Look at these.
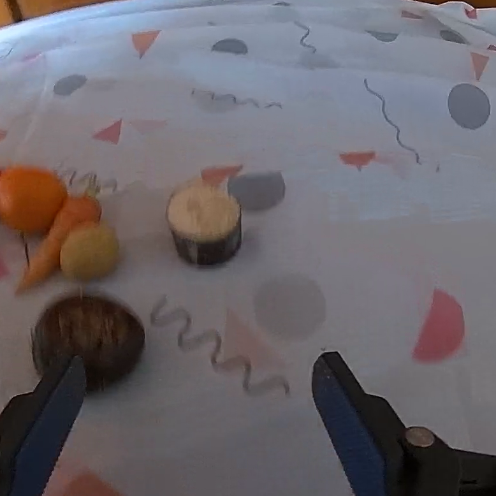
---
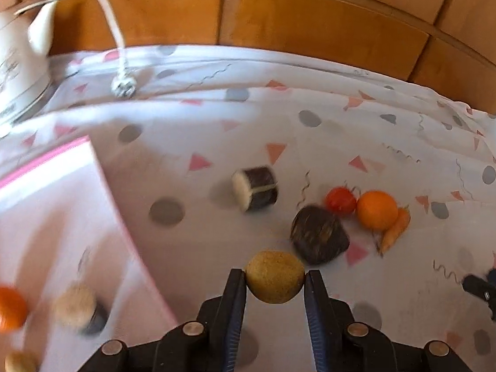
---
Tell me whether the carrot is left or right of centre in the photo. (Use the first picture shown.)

left

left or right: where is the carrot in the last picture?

right

